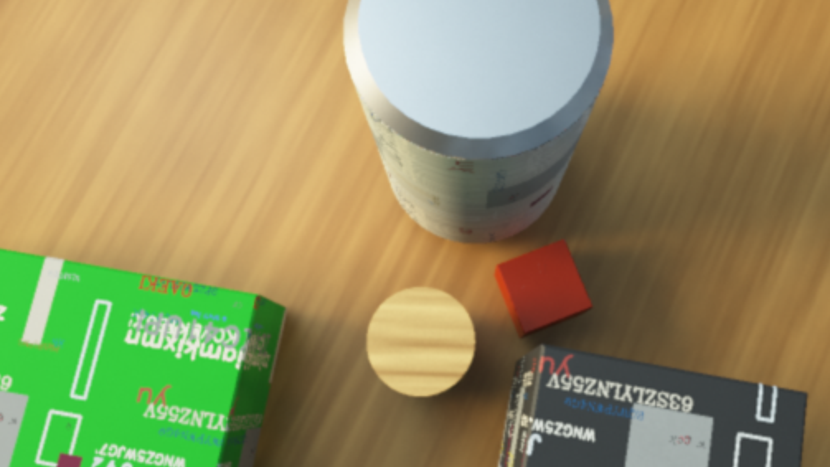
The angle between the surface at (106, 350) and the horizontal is 0°.
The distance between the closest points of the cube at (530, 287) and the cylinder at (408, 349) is 0.016 m.
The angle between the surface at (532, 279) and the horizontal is 0°.
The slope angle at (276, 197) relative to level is 0°.
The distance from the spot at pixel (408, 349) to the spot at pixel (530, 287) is 0.058 m.
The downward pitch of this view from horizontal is 79°.
